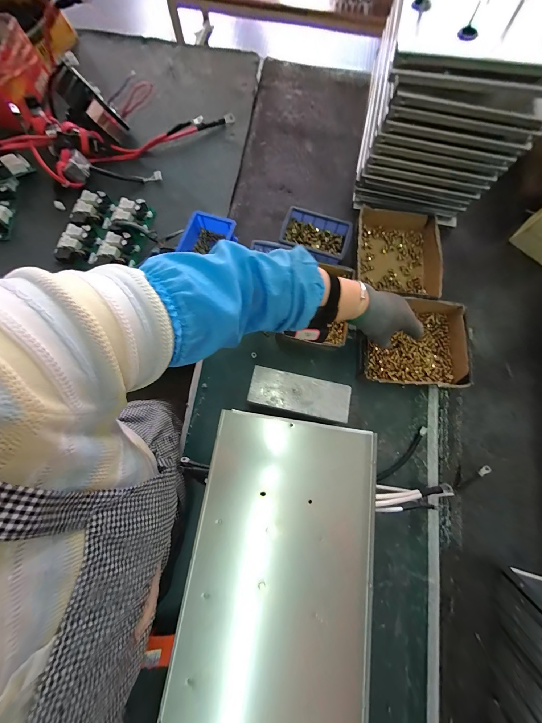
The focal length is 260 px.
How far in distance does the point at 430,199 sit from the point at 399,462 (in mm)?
572

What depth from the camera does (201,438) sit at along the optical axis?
51.0 cm

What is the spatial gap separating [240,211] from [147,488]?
0.63 m

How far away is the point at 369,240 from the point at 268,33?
2125 millimetres

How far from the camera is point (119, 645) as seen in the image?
0.22 m

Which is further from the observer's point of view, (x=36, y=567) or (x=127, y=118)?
(x=127, y=118)

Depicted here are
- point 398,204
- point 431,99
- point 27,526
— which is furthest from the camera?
point 398,204

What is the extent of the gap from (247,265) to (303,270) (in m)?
0.07

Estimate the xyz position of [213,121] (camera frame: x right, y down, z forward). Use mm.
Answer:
(-151, -628, 674)

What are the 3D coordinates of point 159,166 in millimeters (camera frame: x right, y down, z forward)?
(-284, -496, 654)

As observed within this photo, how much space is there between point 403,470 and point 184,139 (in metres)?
0.94

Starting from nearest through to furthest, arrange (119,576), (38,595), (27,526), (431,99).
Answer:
1. (27,526)
2. (38,595)
3. (119,576)
4. (431,99)

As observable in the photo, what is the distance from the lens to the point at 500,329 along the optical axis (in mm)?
606

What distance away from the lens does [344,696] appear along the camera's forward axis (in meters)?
0.36

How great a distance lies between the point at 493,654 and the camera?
42.9cm

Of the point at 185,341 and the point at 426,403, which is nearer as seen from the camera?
the point at 185,341

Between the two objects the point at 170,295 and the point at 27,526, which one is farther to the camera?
the point at 170,295

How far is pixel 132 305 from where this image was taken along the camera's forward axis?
186 millimetres

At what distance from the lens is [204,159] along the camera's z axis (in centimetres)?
66.3

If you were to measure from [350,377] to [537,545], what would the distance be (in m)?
0.48

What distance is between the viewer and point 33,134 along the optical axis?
1.971 feet

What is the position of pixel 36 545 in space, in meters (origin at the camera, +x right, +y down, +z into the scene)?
(-0.137, 0.107, 0.151)

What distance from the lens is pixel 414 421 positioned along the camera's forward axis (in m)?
0.52
